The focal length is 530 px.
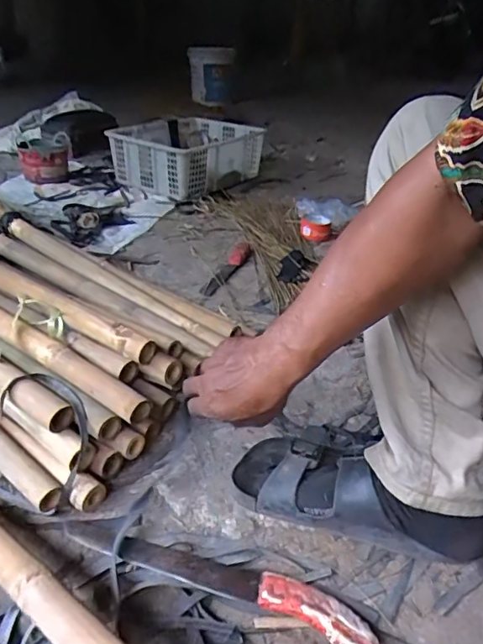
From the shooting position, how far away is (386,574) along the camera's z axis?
0.575m

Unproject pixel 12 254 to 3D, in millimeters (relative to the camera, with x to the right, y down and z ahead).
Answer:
(-415, -122, 957)

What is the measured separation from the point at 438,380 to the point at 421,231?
180mm

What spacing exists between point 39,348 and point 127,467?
191 millimetres

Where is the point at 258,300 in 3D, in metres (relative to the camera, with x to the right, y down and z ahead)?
(0.034, -0.044, 1.067)

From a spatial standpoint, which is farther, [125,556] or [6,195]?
[6,195]

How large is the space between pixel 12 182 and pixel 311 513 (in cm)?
130.5

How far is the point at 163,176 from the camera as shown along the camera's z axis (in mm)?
1592

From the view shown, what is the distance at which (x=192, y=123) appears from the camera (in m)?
1.942

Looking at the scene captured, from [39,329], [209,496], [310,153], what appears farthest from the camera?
[310,153]

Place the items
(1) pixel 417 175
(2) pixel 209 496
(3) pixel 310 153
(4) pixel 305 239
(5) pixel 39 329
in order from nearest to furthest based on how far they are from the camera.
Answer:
(1) pixel 417 175 < (2) pixel 209 496 < (5) pixel 39 329 < (4) pixel 305 239 < (3) pixel 310 153

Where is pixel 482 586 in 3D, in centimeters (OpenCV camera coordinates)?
(25.4, 27.9, 54.7)

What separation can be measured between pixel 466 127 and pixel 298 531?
47.2cm

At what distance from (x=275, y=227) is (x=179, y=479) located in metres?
0.933

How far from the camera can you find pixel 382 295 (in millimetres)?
445

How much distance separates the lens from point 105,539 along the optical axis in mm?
576

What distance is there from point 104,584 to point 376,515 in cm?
29.6

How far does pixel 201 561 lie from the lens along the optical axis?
563mm

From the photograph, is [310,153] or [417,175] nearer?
[417,175]

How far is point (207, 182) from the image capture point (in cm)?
165.6

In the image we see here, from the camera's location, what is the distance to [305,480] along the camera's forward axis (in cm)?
59.9

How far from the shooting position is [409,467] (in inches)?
20.52

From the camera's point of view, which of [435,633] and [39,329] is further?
[39,329]
